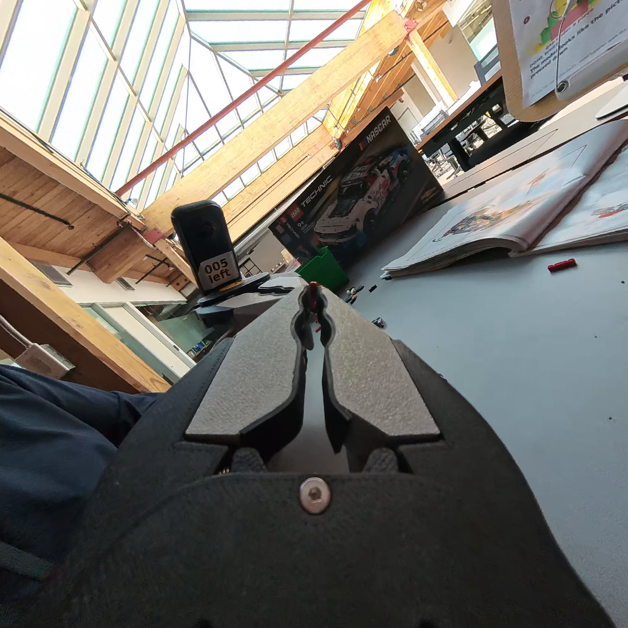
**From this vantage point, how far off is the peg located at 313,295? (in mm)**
around 135 mm

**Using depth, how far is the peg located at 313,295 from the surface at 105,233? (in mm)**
around 5742 mm

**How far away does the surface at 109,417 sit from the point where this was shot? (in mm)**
around 375 mm

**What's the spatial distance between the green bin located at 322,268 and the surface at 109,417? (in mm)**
around 491 mm

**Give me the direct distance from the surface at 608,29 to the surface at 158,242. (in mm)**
around 5797 mm

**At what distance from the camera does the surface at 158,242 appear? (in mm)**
around 4970 mm

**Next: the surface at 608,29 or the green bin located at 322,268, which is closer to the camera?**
the surface at 608,29

